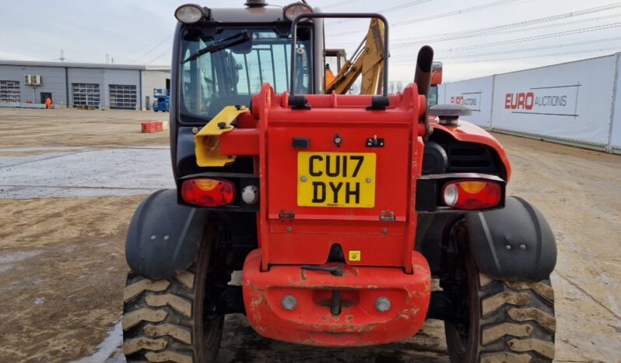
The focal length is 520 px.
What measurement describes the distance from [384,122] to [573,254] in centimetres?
450

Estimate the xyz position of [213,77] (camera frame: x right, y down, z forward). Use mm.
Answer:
(-801, -859, 4328)

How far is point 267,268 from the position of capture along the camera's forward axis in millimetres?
2459

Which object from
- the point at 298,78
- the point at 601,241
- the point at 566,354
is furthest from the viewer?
the point at 601,241

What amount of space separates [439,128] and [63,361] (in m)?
2.73

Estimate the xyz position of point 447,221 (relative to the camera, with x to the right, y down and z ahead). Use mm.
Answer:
(807, 236, 3078)

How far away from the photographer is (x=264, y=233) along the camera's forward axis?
2422mm

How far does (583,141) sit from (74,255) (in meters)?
17.2

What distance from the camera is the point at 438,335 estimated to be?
12.4 feet

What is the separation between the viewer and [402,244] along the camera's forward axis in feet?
7.99

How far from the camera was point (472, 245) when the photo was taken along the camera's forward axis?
266 cm

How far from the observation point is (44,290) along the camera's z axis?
4562 millimetres

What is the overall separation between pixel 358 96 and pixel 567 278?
3.45 m

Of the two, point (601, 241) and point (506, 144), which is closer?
point (601, 241)

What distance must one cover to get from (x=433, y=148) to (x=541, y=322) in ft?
3.30

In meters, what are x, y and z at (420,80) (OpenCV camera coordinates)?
(0.57, -0.52, 2.71)

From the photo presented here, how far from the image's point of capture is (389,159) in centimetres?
233

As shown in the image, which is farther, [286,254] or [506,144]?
[506,144]

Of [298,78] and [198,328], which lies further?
[298,78]

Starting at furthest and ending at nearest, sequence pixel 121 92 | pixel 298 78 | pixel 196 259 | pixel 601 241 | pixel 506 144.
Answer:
pixel 121 92, pixel 506 144, pixel 601 241, pixel 298 78, pixel 196 259

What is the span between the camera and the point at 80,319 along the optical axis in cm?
396

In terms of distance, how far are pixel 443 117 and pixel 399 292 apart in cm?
116

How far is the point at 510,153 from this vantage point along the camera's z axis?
15992 mm
